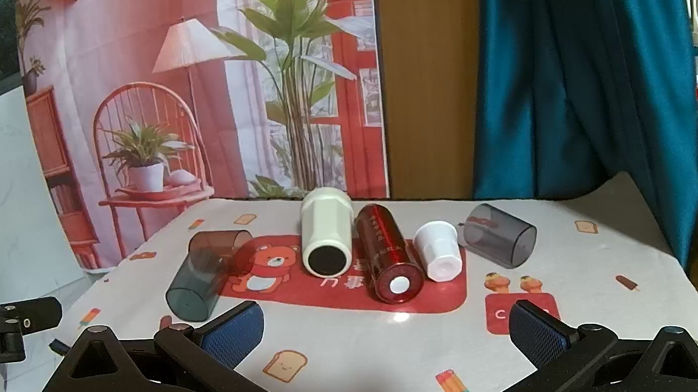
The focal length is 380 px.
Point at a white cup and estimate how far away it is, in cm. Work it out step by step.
Position in the image: (436, 238)
Edges: (432, 221), (443, 281)
Span in pixels = sqrt((443 - 432)^2 + (281 - 221)^2) = 61 px
Actual span ≈ 8.7 cm
Depth = focal length * actual span / span in pixels = 380 * 8.7 / 61 = 54.2 cm
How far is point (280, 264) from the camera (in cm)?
57.8
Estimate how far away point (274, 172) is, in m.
0.984
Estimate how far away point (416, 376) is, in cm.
37.0
